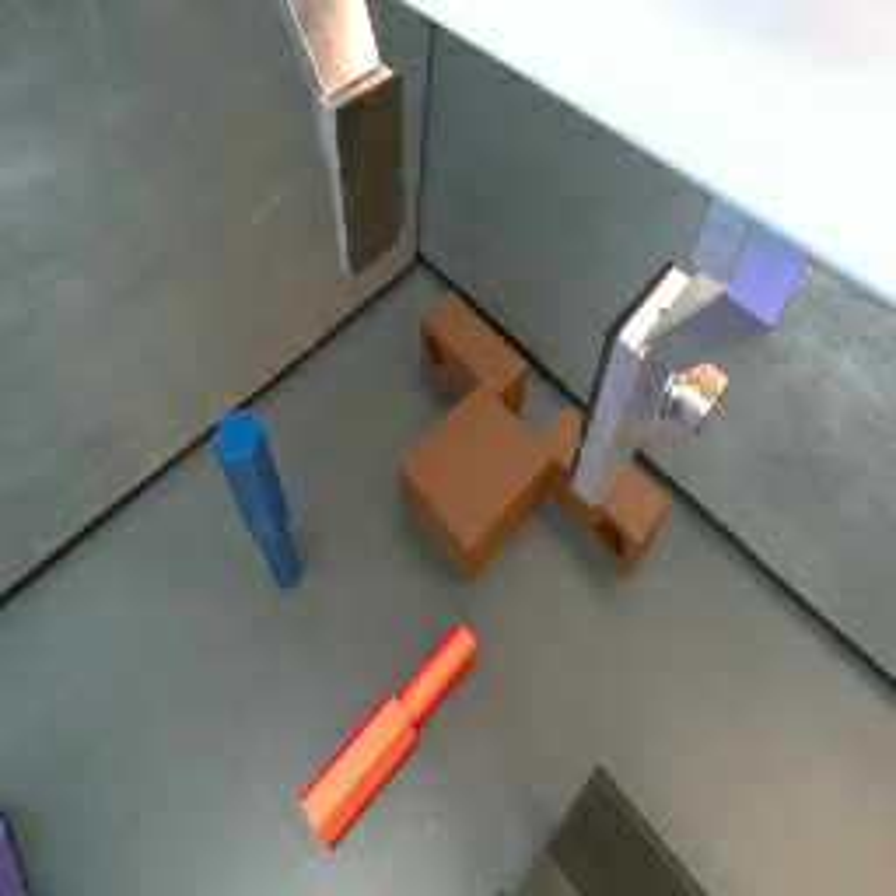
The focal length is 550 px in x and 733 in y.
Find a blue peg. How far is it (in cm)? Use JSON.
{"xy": [260, 495], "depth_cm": 25.0}
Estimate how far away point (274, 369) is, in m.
0.380
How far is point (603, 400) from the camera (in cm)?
12.0
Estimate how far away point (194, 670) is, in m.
0.292
